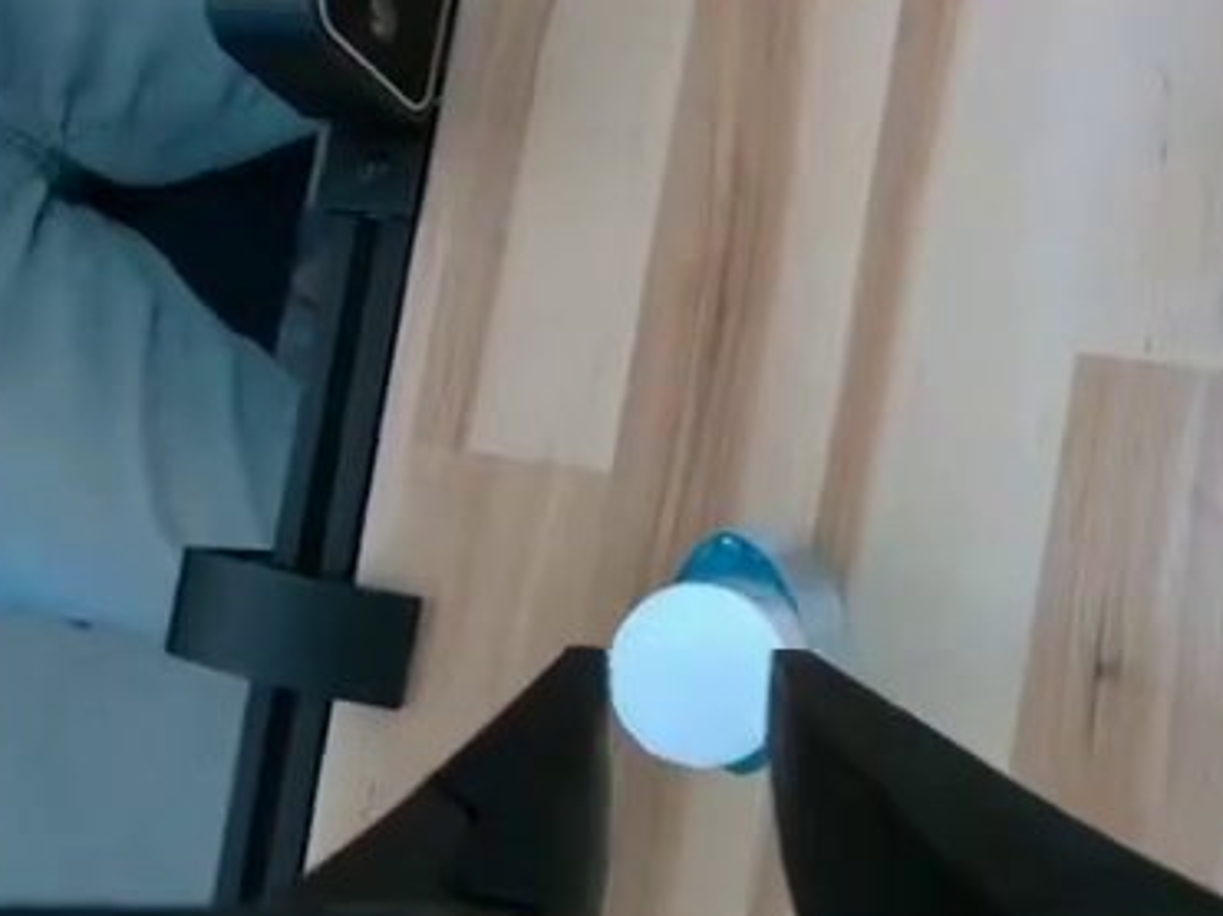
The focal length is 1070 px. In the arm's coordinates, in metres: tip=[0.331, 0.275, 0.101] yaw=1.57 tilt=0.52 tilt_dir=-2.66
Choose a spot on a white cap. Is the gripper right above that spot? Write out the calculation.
White cap: pixel (700, 637)
Spot straight below the gripper: (718, 677)
Gap right in the picture ≈ -0.002 m
Gap up in the picture ≈ 0.005 m
Picture right, in the arm's axes = (cos(yaw), sin(yaw)) = (cos(1.57), sin(1.57)) = (0.001, 1.000)
Picture up, in the arm's axes = (-sin(yaw), cos(yaw)) = (-1.000, 0.001)
Move = gap right × picture right + gap up × picture up = -0.002 × (0.001, 1.000) + 0.005 × (-1.000, 0.001) = (-0.005, -0.002) m
New position = tip + move = (0.331, 0.275) + (-0.005, -0.002) = (0.326, 0.273) m
Distance to move = √((-0.005)² + (-0.002)²) = 0.005 m
Lined up (within 0.02 m)? 0.005 < 0.02, so yes
